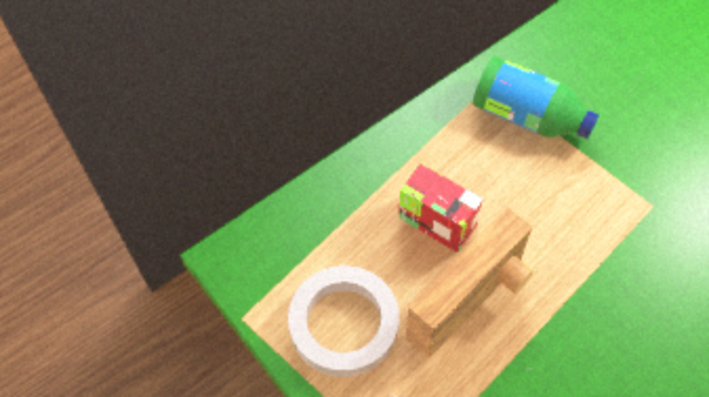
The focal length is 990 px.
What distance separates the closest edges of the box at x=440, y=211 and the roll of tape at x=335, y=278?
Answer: Around 3.0 in.
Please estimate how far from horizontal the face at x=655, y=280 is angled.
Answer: Around 0 deg.
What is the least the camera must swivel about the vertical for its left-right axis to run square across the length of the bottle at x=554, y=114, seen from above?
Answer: Around 60 deg.
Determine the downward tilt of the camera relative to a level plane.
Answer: Around 63 deg.
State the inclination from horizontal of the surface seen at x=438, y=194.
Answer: Around 0 deg.
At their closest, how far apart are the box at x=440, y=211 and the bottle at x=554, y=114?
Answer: Around 4.5 in.
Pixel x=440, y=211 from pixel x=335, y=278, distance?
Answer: Around 5.0 in.
